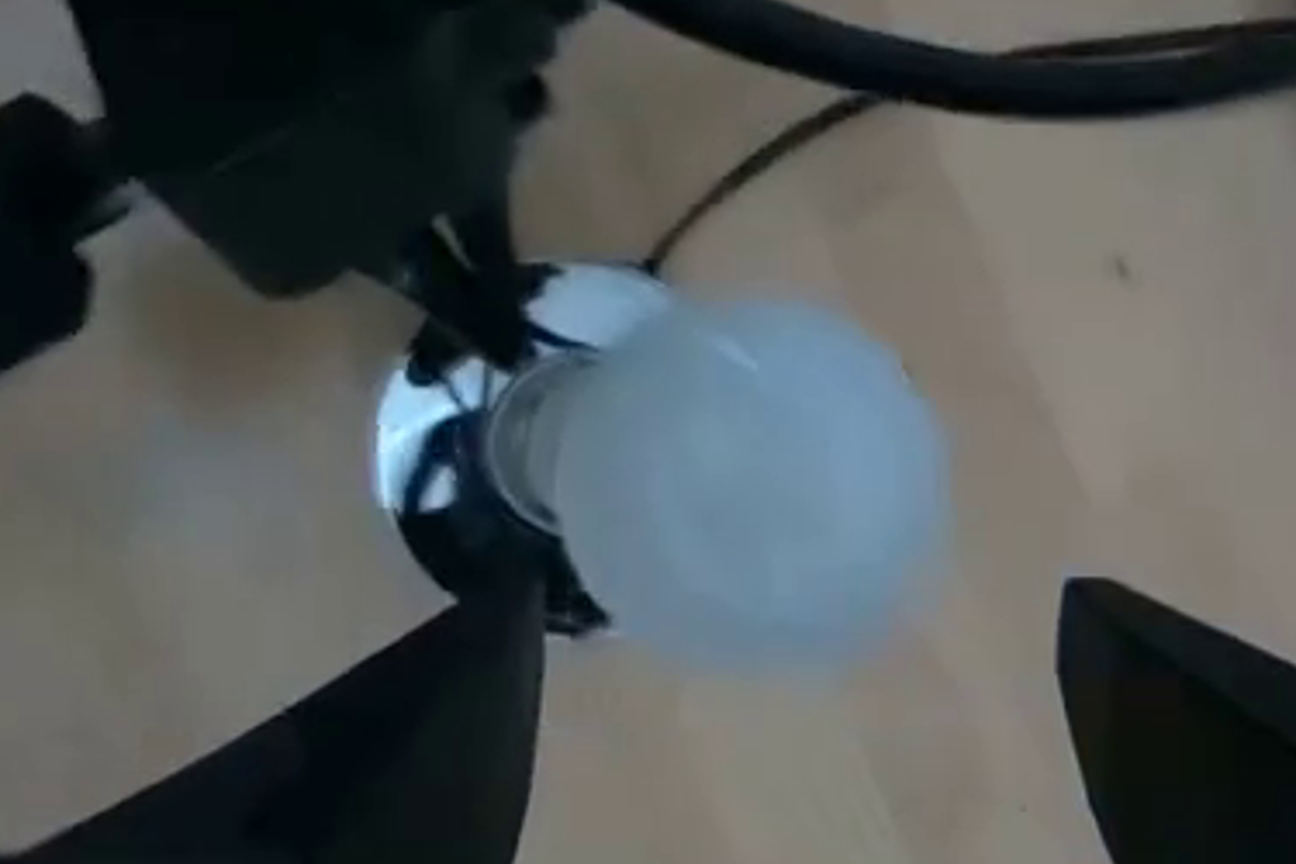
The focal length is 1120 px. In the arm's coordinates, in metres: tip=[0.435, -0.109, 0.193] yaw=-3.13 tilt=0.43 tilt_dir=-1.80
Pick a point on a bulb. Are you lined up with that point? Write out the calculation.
Bulb: at (737, 468)
Going straight down, the gripper lands at: (726, 568)
Offset right in the image ≈ 0.002 m
Offset up in the image ≈ 0.014 m
Image right, in the arm's axes = (cos(yaw), sin(yaw)) = (cos(-3.13), sin(-3.13)) = (-1.000, -0.012)
Image up, in the arm's axes = (-sin(yaw), cos(yaw)) = (0.012, -1.000)
Move = offset right × image right + offset up × image up = 0.002 × (-1.000, -0.012) + 0.014 × (0.012, -1.000) = (-0.002, -0.014) m
New position = tip + move = (0.435, -0.109) + (-0.002, -0.014) = (0.433, -0.123) m
Length of the move = √((-0.002)² + (-0.014)²) = 0.014 m
Lined up (within 0.02 m)? 0.014 < 0.02, so yes
